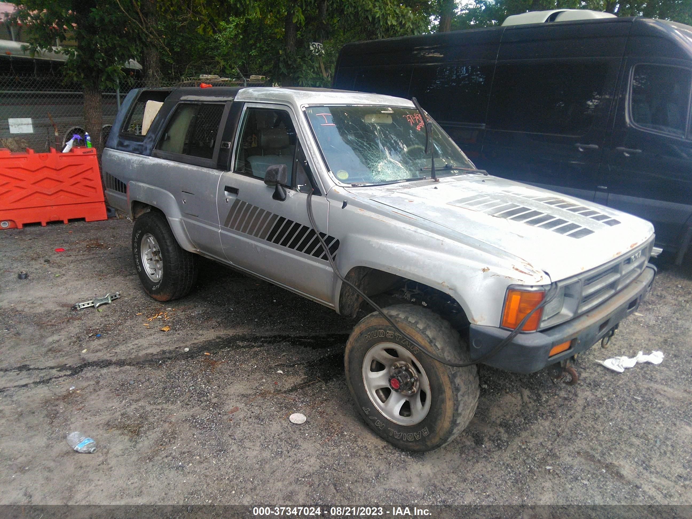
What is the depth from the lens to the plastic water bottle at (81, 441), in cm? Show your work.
Opposite edges: (67, 436), (95, 450)
Real size parallel to the image plane ≈ 18.6 cm
Size in pixels = sqrt((95 - 67)^2 + (450 - 436)^2) = 31 px
Focal length ≈ 500 px
Distance = focal length * real size / size in pixels = 500 * 18.6 / 31 = 300.0 cm
